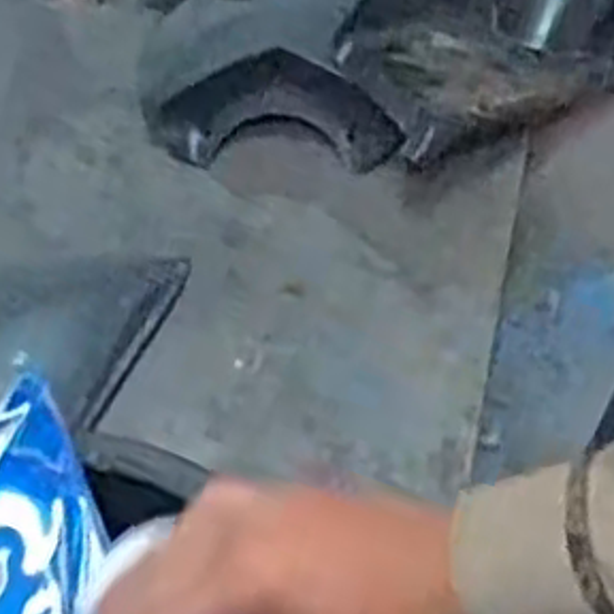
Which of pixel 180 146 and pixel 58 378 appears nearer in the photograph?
pixel 58 378

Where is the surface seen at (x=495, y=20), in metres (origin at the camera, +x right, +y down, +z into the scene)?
(0.158, -0.239, 1.058)

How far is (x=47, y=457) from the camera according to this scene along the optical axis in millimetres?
597

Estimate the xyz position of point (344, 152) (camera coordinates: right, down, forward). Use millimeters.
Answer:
(30, -124, 1017)

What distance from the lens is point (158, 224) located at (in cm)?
103.8

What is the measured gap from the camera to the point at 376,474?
890 millimetres

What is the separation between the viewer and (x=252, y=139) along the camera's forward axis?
105.0 centimetres

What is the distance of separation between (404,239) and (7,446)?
462 mm

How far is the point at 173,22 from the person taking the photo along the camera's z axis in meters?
1.11

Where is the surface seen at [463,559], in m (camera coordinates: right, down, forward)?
(0.060, 0.096, 0.473)

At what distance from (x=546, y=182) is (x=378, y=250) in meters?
0.16

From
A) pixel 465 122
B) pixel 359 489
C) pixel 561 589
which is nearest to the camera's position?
pixel 561 589

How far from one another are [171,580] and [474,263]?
1.714 ft

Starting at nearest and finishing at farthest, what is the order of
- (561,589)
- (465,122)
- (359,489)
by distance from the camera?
1. (561,589)
2. (359,489)
3. (465,122)

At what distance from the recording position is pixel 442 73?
40.49 inches

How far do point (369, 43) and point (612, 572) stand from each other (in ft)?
2.18

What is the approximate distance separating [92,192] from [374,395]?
318mm

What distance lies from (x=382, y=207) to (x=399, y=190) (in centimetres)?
1.9

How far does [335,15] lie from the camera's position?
40.41 inches

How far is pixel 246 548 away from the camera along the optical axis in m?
0.48

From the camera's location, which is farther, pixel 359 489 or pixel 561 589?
pixel 359 489

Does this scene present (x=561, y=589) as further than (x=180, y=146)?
No

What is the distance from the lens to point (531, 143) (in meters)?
1.03
